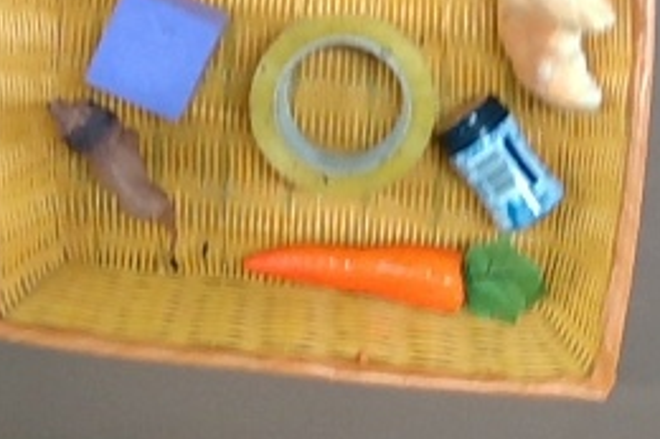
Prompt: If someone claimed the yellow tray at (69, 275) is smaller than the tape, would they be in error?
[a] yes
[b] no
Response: [a]

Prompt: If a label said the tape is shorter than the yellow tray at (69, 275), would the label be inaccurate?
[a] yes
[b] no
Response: [b]

